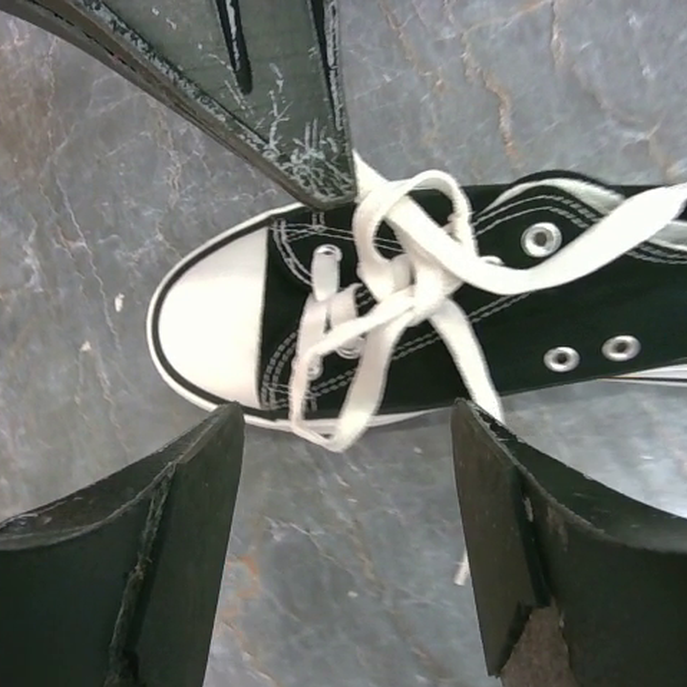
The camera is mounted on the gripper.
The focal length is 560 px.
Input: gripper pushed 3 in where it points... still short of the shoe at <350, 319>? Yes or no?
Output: No
